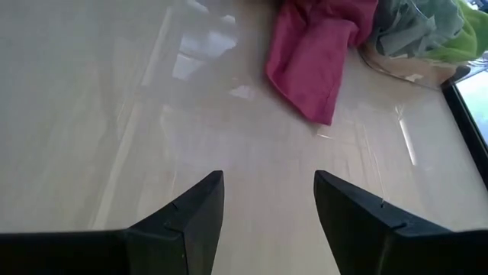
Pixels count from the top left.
finger alignment to the cloth at (x=321, y=26) (centimetres):
right: 9.3; up: 8.1
the cloth at (x=321, y=26) offset from fingertips along pointing direction (centimetres):
28.5
